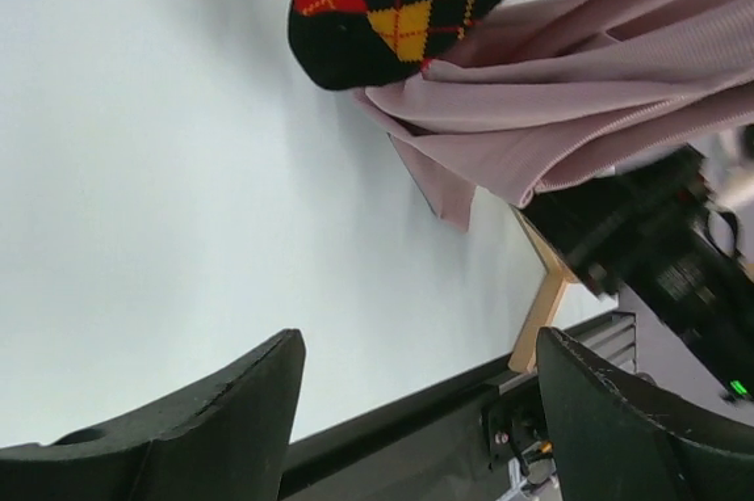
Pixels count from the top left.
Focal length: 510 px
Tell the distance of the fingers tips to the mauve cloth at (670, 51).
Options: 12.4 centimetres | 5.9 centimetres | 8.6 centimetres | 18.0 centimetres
18.0 centimetres
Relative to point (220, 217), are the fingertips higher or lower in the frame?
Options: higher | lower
lower
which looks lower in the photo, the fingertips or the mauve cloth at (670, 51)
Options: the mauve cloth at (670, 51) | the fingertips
the fingertips
